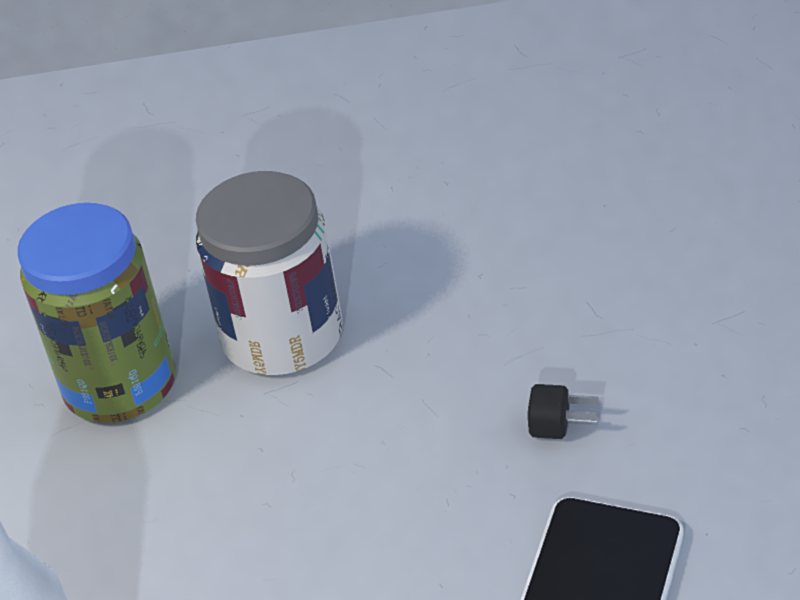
### Which of the jar seen at (x=96, y=312) and point (x=43, y=10) is at the greater distance from the camera? Format: JSON
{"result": "point (x=43, y=10)"}

### Which of point (x=379, y=236) and the charger seen at (x=556, y=411) is at the greater distance from the camera? Format: JSON
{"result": "point (x=379, y=236)"}

### Please determine how far apart point (x=633, y=547) and the jar seen at (x=96, y=312) are. Give it in metres. Format: JSON
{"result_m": 0.342}

### How far does the charger seen at (x=556, y=411) sit from point (x=566, y=517)? Give it in metres. Format: JSON
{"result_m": 0.069}

### Measure how far point (x=379, y=236) and point (x=432, y=338) are from each other. Give it in metres. Format: JSON
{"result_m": 0.109}

